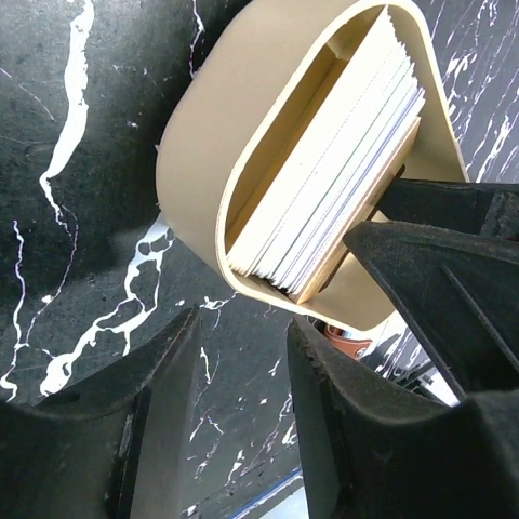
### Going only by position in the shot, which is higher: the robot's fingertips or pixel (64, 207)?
pixel (64, 207)

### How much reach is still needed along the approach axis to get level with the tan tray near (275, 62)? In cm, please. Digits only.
2.6

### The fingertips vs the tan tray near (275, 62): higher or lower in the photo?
lower

